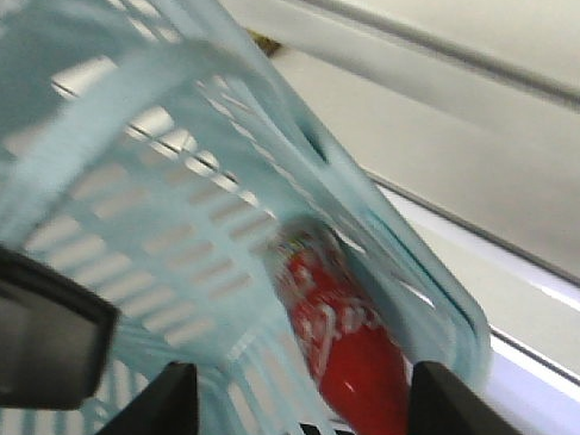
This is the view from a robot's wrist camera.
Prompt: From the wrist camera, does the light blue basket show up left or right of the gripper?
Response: left

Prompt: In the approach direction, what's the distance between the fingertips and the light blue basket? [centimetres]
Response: 1.1

